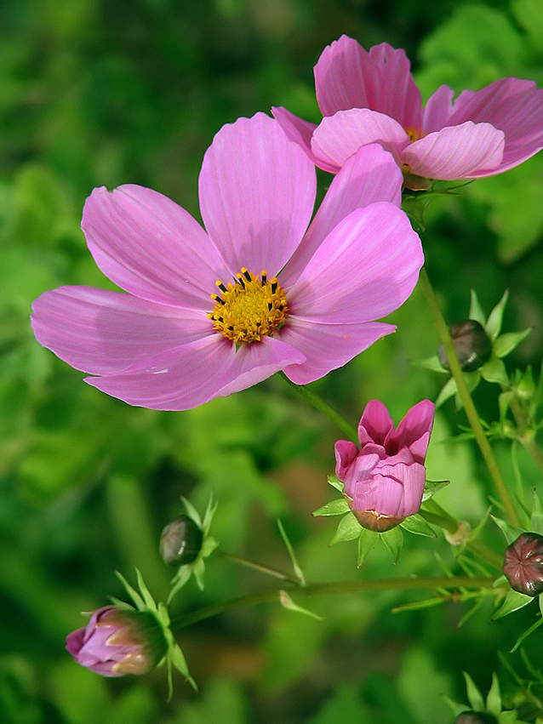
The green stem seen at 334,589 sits 0.228 metres from the camera.
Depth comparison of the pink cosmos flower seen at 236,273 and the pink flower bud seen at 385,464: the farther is the pink cosmos flower.
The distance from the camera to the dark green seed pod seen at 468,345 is 0.245 metres.
